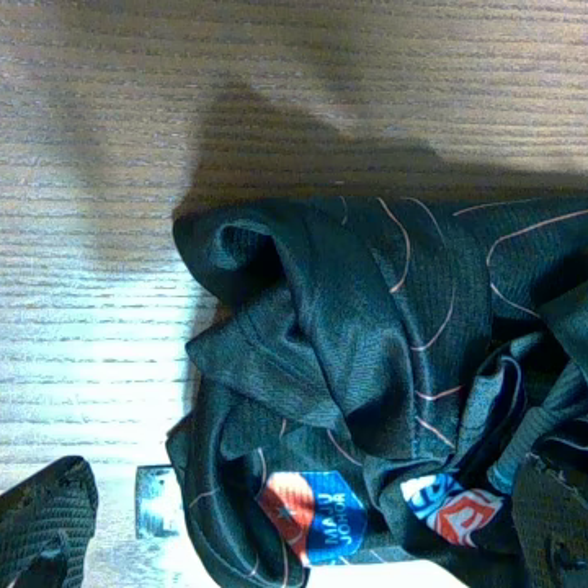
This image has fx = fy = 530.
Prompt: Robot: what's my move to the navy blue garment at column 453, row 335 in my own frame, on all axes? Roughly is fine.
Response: 4 cm to the right, 0 cm up and 5 cm forward

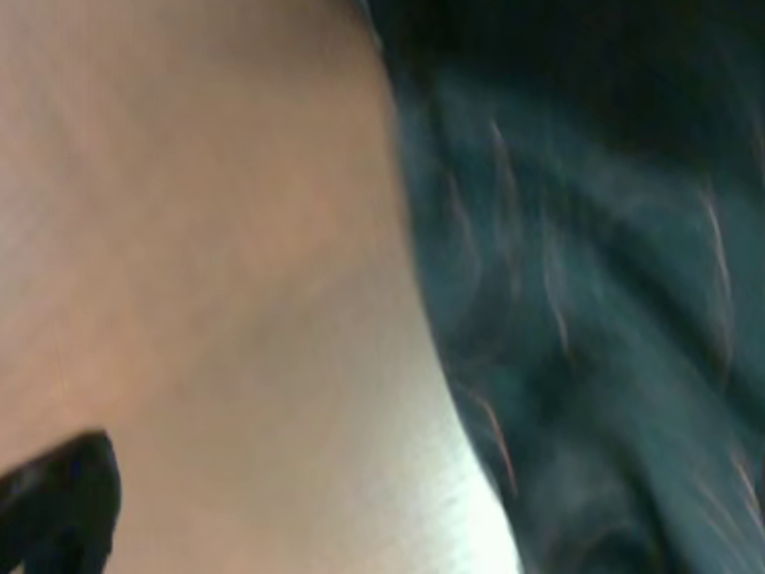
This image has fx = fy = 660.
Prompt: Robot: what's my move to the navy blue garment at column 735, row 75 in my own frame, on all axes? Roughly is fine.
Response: 7 cm to the right, 4 cm up and 9 cm forward

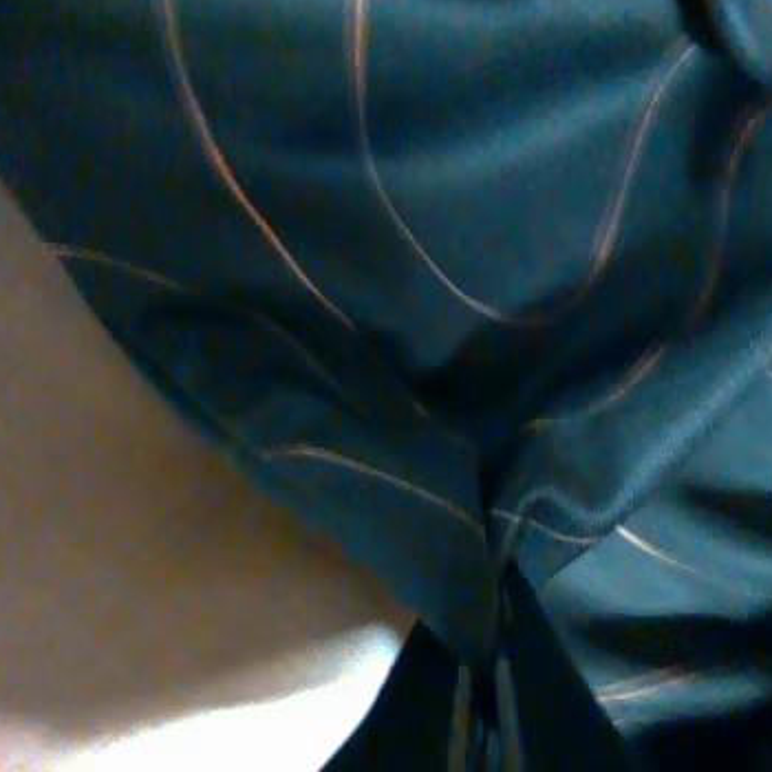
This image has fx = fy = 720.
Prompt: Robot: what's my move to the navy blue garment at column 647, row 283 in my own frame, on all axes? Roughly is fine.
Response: 2 cm to the right, 4 cm up and 2 cm forward

